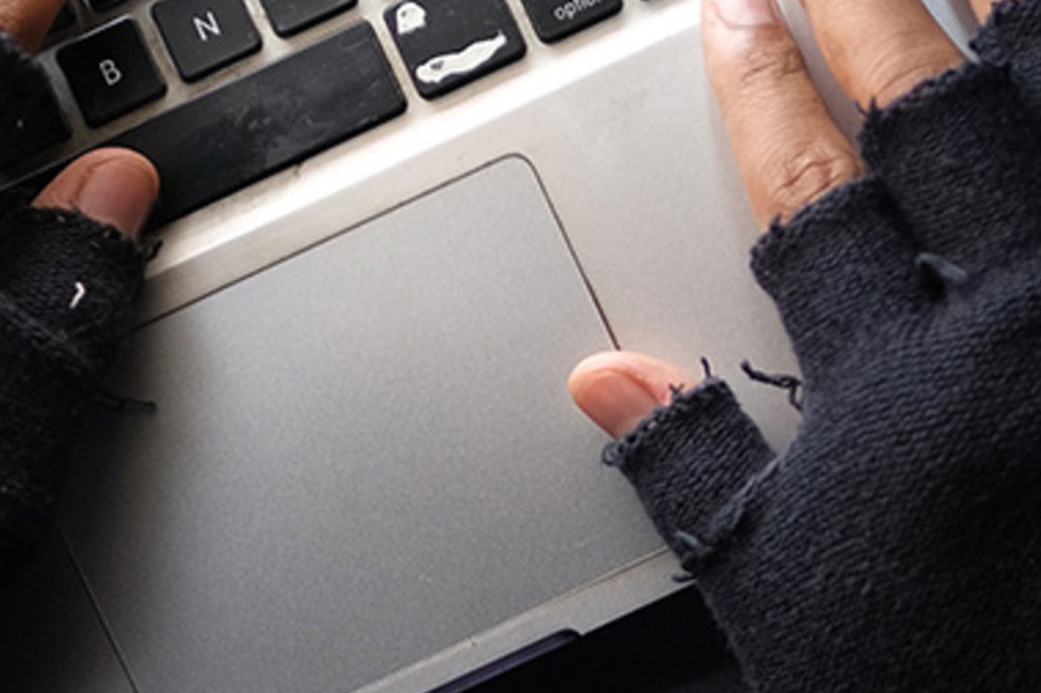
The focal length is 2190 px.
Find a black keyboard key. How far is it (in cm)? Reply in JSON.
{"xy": [269, 120], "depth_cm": 39.7}
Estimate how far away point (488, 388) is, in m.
0.403
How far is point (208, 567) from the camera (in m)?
0.405
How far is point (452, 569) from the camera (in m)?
0.405
